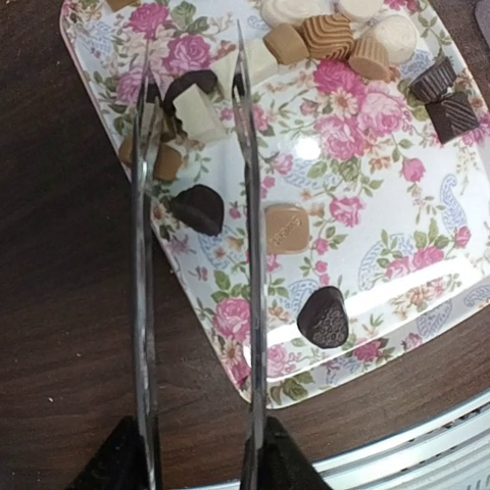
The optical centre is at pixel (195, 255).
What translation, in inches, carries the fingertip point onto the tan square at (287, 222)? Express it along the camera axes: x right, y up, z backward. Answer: (1.8, 2.8, -3.2)
